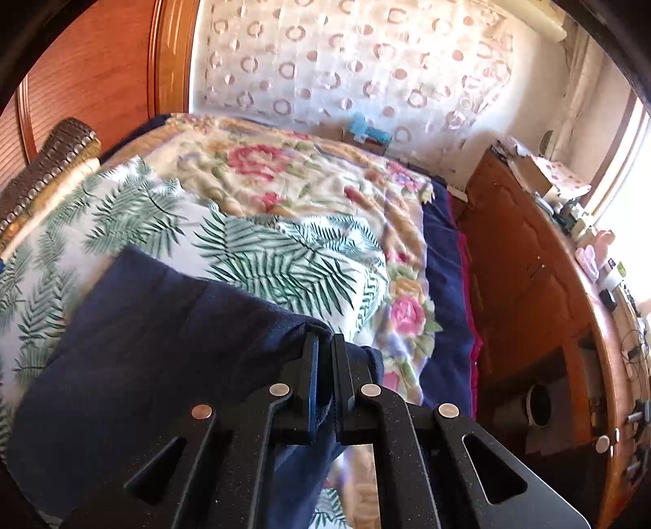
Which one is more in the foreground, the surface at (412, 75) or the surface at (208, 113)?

The surface at (412, 75)

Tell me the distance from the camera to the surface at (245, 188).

Approx. 0.74 m

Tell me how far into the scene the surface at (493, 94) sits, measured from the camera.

Approx. 1.11 m

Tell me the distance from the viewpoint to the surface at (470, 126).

Approx. 1.35 m

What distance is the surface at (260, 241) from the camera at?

Approx. 0.24 m

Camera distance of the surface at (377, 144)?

Approx. 1.51 m

